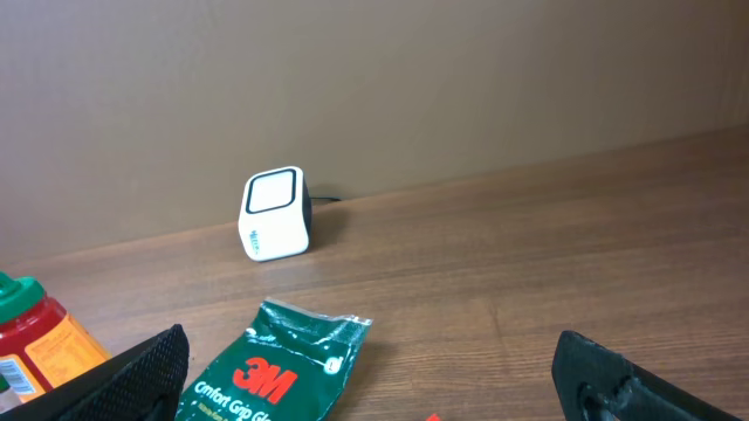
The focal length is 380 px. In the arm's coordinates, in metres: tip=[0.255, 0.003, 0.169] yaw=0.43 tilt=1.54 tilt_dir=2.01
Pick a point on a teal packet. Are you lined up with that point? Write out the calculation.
Teal packet: pixel (274, 379)
Going straight down, the gripper lands: below the picture
Gap right in the picture ≈ -0.120 m
Gap up in the picture ≈ 0.147 m
Picture right, in the arm's axes = (cos(yaw), sin(yaw)) = (cos(0.43), sin(0.43)) = (0.909, 0.417)
Picture up, in the arm's axes = (-sin(yaw), cos(yaw)) = (-0.417, 0.909)
Move = gap right × picture right + gap up × picture up = -0.120 × (0.909, 0.417) + 0.147 × (-0.417, 0.909) = (-0.170, 0.084) m
New position = tip + move = (0.255, 0.003) + (-0.170, 0.084) = (0.085, 0.087) m
Distance to move = √((-0.170)² + 0.084²) = 0.190 m
Lined up (within 0.02 m)? 0.190 ≥ 0.02, so no
